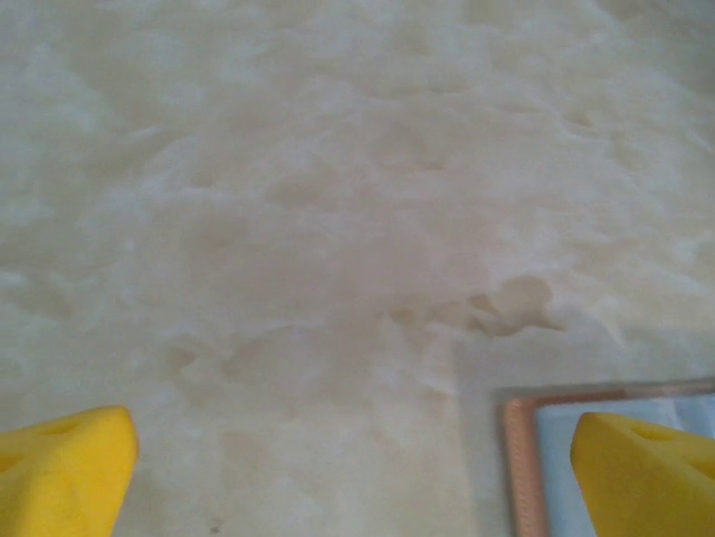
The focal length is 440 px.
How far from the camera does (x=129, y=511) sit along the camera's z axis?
0.549ft

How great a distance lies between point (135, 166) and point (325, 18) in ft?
0.411

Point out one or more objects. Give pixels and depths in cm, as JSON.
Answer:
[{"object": "holder", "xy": [520, 448], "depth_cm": 18.5}]

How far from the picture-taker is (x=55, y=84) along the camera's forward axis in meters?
0.210

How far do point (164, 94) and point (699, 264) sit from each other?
27.6 centimetres

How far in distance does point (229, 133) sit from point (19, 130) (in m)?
0.096

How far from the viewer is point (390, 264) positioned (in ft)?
0.660

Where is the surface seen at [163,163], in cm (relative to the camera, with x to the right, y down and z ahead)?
(-8.7, -5.0, 20.4)

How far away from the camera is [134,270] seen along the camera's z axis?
7.51 inches

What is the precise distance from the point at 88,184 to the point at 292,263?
10.0cm

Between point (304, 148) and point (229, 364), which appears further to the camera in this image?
point (304, 148)

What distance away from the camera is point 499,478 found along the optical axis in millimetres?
182

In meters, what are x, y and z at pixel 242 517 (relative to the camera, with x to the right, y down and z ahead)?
(-0.042, 0.096, 0.170)

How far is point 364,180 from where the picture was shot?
211 mm

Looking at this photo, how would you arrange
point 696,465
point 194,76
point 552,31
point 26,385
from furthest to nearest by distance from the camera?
point 552,31 > point 194,76 > point 26,385 > point 696,465

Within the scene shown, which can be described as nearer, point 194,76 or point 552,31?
point 194,76

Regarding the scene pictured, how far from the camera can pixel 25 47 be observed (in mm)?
214

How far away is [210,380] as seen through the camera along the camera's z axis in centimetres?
18.2
